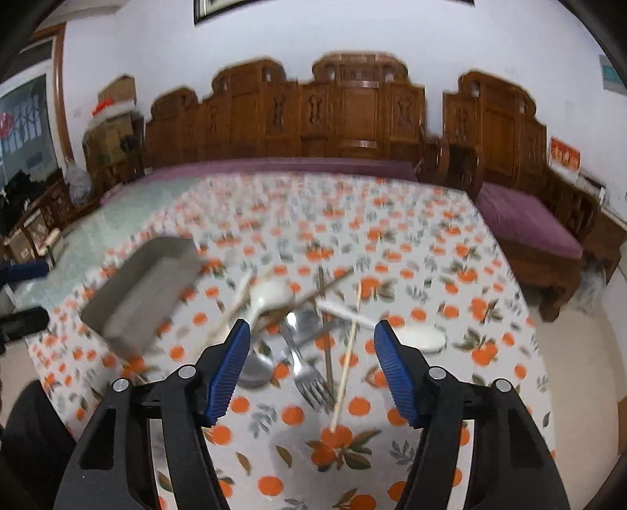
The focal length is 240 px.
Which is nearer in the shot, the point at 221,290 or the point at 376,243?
the point at 221,290

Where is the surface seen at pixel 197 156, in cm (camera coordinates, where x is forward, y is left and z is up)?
(146.0, 81.5, 77.3)

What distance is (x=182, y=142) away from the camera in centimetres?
144.8

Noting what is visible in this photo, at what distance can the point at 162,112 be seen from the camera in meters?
1.379

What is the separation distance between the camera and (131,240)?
0.473 meters

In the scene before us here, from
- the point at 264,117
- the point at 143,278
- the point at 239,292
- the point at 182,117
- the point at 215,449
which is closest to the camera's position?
the point at 215,449

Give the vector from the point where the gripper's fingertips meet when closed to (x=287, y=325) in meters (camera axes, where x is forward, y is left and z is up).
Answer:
(0.149, 0.031, -0.034)

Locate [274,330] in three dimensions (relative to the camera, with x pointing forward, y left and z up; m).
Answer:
(0.274, 0.044, -0.077)

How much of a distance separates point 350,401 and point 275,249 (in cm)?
26.9

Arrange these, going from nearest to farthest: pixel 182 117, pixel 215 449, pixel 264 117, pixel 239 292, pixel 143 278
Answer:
pixel 215 449 → pixel 239 292 → pixel 143 278 → pixel 264 117 → pixel 182 117

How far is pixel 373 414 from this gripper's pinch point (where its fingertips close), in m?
0.132

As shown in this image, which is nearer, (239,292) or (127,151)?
(239,292)

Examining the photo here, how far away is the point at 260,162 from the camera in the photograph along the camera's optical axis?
4.185 ft

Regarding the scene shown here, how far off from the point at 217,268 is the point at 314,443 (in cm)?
29.2

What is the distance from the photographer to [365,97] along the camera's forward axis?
3.416 ft

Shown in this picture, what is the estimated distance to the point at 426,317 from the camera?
27.2 cm

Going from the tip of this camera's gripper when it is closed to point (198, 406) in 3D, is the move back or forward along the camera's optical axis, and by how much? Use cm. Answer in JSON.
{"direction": "back", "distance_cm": 6.8}

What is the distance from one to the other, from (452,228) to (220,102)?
62.21 inches

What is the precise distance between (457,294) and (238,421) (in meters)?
0.316

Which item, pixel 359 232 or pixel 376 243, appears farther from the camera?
pixel 359 232

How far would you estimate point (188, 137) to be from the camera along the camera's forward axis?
1.418 m

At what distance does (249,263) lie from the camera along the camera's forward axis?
0.375 meters

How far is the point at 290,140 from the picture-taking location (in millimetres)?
1253

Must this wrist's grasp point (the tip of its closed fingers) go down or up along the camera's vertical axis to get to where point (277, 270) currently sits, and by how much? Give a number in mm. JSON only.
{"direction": "up", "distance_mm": 27}

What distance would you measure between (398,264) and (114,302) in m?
0.462

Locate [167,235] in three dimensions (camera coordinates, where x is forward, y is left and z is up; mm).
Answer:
(363, 250, 51)

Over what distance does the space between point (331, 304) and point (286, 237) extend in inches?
7.08
